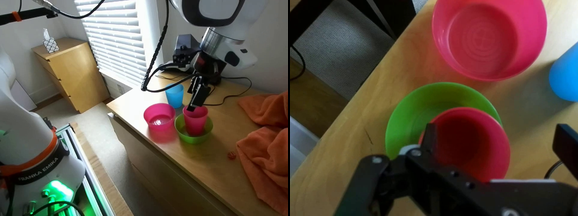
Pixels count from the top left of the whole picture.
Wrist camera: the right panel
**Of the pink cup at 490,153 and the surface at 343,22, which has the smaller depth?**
the pink cup at 490,153

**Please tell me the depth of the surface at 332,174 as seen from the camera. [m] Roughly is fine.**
0.27 m

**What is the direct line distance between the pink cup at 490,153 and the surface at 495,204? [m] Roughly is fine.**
0.15 m

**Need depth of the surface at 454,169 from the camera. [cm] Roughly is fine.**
9 cm

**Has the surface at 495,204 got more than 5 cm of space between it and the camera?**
yes

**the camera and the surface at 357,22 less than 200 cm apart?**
yes

